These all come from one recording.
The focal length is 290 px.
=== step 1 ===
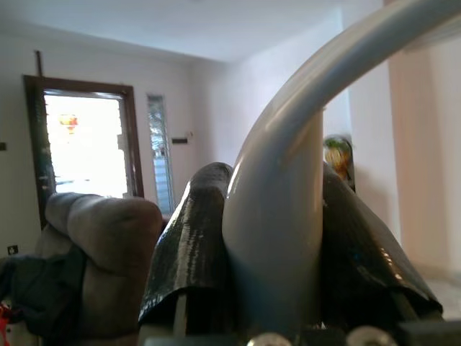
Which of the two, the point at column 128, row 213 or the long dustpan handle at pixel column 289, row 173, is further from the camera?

the point at column 128, row 213

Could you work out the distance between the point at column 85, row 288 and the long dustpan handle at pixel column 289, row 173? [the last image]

95.5 cm

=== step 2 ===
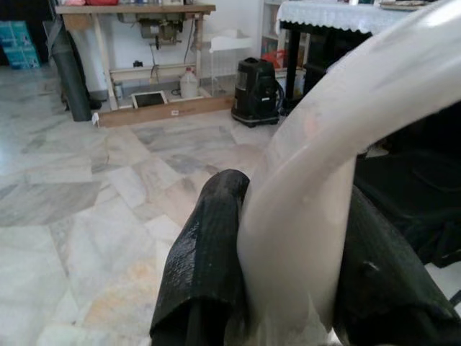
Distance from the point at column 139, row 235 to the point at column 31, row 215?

47.9 cm

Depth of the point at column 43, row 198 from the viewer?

127.5 cm

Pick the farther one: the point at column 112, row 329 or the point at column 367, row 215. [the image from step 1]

the point at column 112, row 329

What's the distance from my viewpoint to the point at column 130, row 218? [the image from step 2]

117.9 cm

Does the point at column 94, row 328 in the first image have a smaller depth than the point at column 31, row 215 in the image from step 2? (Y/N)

Y

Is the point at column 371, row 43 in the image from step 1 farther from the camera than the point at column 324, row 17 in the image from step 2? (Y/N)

N

